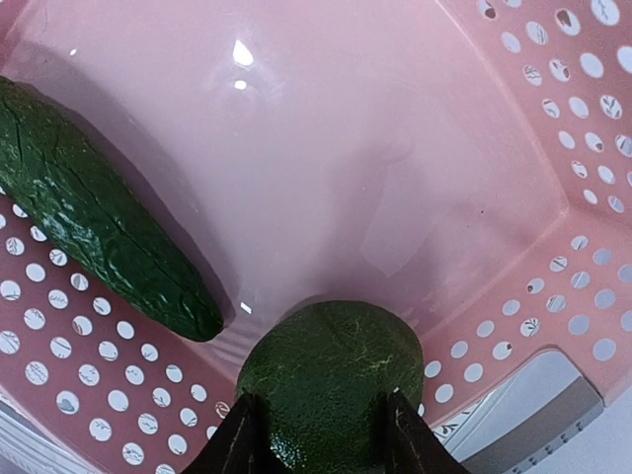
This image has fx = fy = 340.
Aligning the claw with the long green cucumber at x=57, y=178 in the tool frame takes 9 cm left and 7 cm up.
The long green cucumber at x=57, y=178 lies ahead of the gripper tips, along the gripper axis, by 3 cm.
